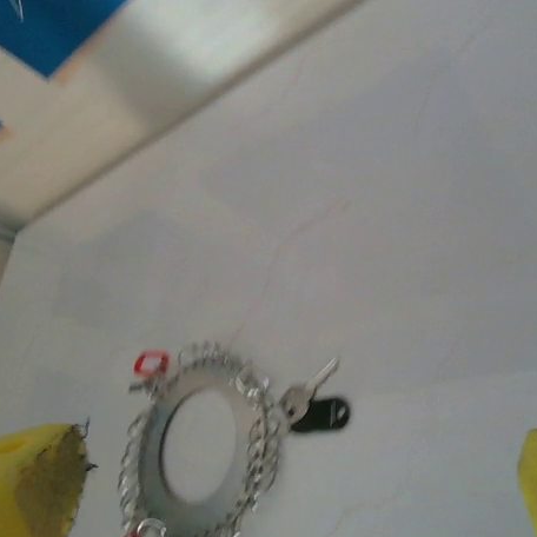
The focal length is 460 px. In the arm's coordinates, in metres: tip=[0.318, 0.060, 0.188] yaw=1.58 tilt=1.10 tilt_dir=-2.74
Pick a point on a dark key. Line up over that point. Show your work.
Dark key: pixel (319, 412)
Going straight down, the gripper lands at: (522, 497)
Gap right in the picture ≈ -0.113 m
Gap up in the picture ≈ 0.055 m
Picture right, in the arm's axes = (cos(yaw), sin(yaw)) = (cos(1.58), sin(1.58)) = (-0.009, 1.000)
Picture up, in the arm's axes = (-sin(yaw), cos(yaw)) = (-1.000, -0.009)
Move = gap right · picture right + gap up · picture up = -0.113 · (-0.009, 1.000) + 0.055 · (-1.000, -0.009) = (-0.054, -0.113) m
Target = tip + move = (0.318, 0.060) + (-0.054, -0.113) = (0.264, -0.053) m
Distance to move = √((-0.054)² + (-0.113)²) = 0.125 m
Lined up before moving (within 0.02 m)? 0.125 ≥ 0.02, so no
